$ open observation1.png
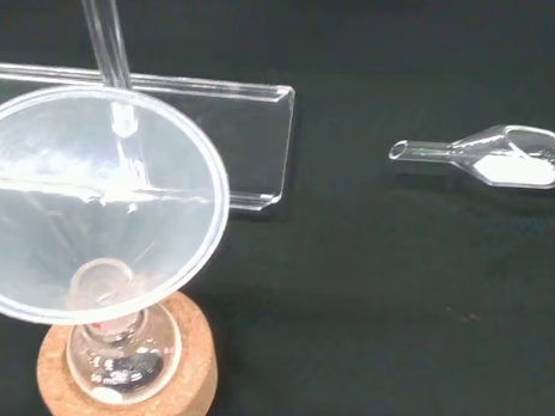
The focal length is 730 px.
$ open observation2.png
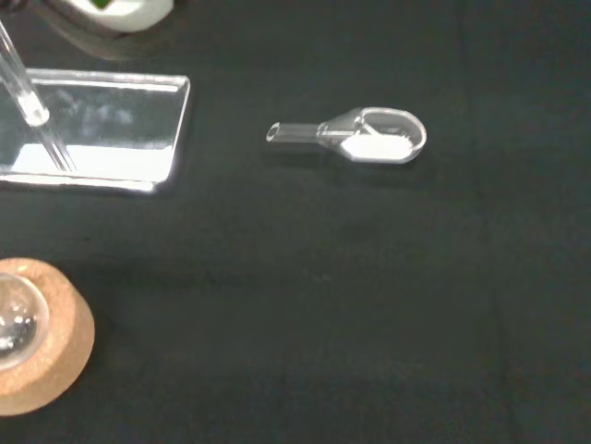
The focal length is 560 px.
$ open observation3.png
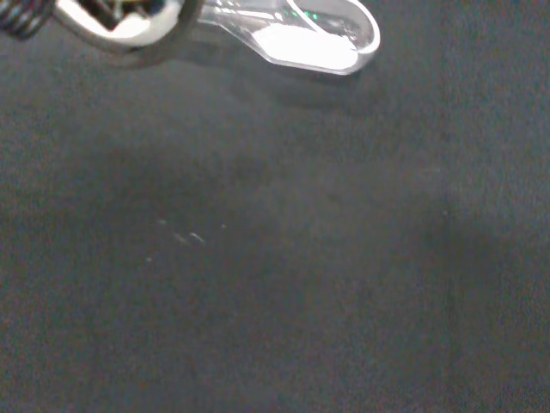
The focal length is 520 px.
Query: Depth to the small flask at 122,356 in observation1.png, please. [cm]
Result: 32.3
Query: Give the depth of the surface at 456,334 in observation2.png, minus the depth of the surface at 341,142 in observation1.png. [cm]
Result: -13.8
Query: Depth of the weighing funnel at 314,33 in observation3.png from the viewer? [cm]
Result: 23.5
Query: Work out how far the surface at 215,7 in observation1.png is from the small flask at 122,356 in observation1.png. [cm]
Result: 30.3
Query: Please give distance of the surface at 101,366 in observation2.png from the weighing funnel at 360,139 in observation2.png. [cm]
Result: 21.2
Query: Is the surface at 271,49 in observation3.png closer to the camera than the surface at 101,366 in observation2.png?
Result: Yep.
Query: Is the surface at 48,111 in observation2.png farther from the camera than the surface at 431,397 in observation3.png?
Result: Yep.
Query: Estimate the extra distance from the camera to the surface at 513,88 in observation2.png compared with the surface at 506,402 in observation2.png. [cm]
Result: 12.3
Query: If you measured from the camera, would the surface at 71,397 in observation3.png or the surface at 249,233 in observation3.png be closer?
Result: surface at 71,397 in observation3.png
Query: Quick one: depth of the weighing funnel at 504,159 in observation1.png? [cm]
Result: 42.9
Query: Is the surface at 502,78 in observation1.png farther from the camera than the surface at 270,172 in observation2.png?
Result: Yep.
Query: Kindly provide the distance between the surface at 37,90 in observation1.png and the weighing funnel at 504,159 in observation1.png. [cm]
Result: 29.6
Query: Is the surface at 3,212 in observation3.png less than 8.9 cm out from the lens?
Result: Nope.
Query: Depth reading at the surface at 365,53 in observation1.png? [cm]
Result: 51.0
